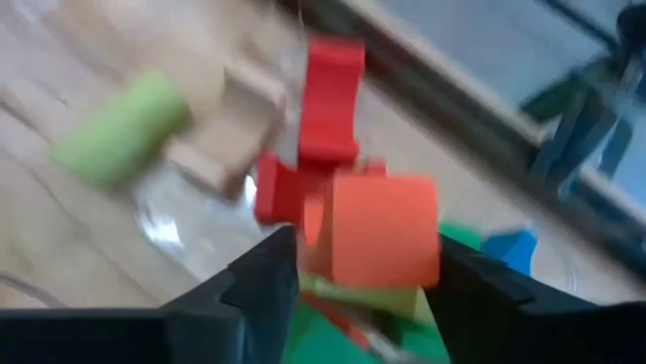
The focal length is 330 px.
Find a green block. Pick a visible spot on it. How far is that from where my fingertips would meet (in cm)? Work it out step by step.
Where the fingertips would meet: at (360, 240), depth ~ 10.9 cm
Green block: at (115, 142), depth ~ 15.0 cm
Forward = object depth - fingertip depth = 15.0 - 10.9 = 4.1 cm
Right of the fingertips ~ -10.9 cm
Down from the fingertips ~ -3.8 cm
Straight-line distance = sqrt(forward**2 + right**2 + down**2) = sqrt(4.1**2 + (-10.9)**2 + (-3.8)**2) = 12.2 cm
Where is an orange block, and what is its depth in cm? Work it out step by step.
Pixel: (382, 207)
Edges: (379, 176), (382, 286)
Span in pixels = sqrt((382 - 379)**2 + (286 - 176)**2) = 110 px
Real span ~ 2.6 cm
Distance = focal length * real span / span in pixels = 330 * 2.6 / 110 = 7.8 cm
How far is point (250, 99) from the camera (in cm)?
16.3
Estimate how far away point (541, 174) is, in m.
0.179
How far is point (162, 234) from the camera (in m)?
0.167
